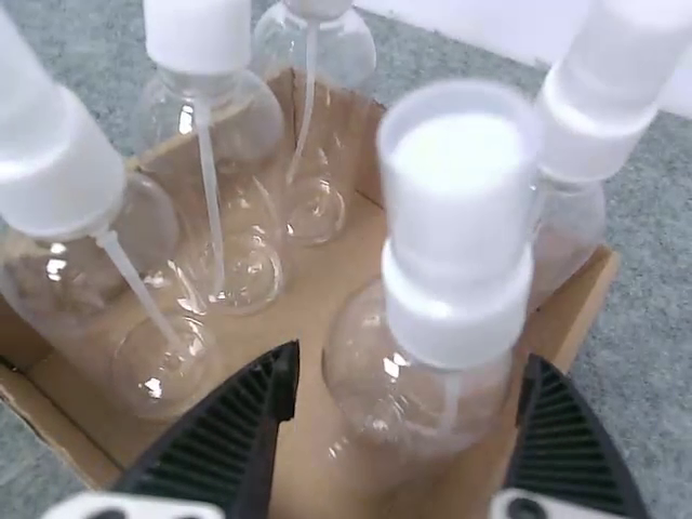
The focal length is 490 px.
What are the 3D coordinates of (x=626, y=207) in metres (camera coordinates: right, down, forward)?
(0.163, -0.029, 0.282)

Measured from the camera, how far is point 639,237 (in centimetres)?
27.2

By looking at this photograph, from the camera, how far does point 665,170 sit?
30.0 centimetres

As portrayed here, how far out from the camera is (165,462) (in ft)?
0.280

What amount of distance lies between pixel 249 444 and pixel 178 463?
0.014 metres

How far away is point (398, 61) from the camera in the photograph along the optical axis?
0.358m

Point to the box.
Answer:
(324, 292)

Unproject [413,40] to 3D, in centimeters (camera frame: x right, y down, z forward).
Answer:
(5.4, -16.1, 36.5)

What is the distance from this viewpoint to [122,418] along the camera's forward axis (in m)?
0.221

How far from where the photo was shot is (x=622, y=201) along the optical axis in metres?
0.283

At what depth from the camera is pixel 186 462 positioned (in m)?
0.086

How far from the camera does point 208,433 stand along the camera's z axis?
9.3cm
